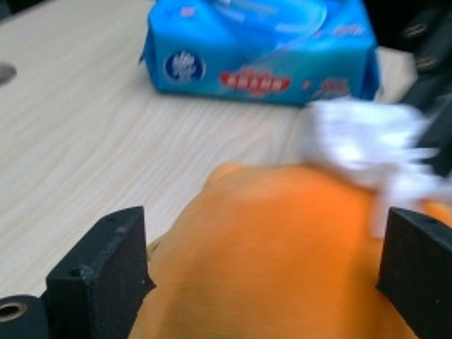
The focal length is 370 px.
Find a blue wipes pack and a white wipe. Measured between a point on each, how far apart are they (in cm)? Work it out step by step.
Blue wipes pack: at (263, 50), depth ≈ 30.2 cm
White wipe: at (360, 136), depth ≈ 12.5 cm
Difference across the image ≈ 10.5 cm
Depth difference = 30.2 − 12.5 = 17.7 cm
Straight-line distance = √(difference across the image² + depth difference²) = √(10.5² + 17.7²) = 20.6 cm
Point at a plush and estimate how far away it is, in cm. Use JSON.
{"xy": [270, 332], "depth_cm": 10.6}
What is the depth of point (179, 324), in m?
0.110
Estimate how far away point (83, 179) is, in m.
0.270
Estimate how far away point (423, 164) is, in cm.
12.2
